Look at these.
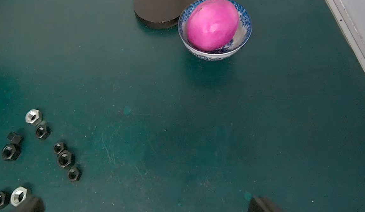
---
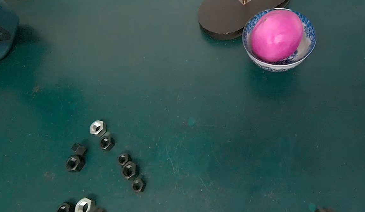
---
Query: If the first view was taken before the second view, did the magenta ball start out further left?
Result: yes
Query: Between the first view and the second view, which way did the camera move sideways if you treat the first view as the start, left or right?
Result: left
